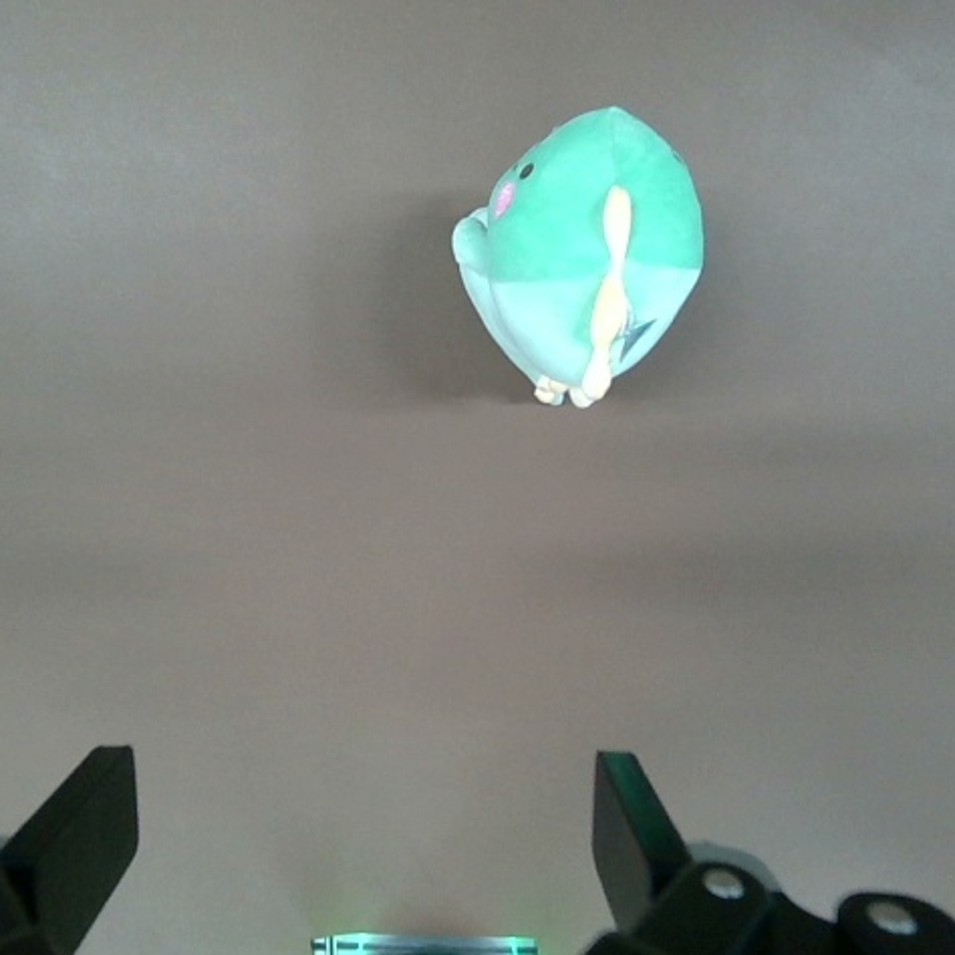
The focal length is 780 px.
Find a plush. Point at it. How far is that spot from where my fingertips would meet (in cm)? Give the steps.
Where the fingertips would meet: at (372, 770), depth: about 16.4 cm
Plush: at (583, 252), depth: about 34.2 cm
Ahead = object depth - fingertip depth = 34.2 - 16.4 = 17.8 cm
Right of the fingertips: about 8.1 cm
Down from the fingertips: about -16.2 cm
Straight-line distance = sqrt(ahead^2 + right^2 + down^2) = sqrt(17.8^2 + 8.1^2 + (-16.2)^2) = 25.4 cm
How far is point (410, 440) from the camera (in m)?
0.551
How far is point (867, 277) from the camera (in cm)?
51.3
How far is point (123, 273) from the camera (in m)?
0.523
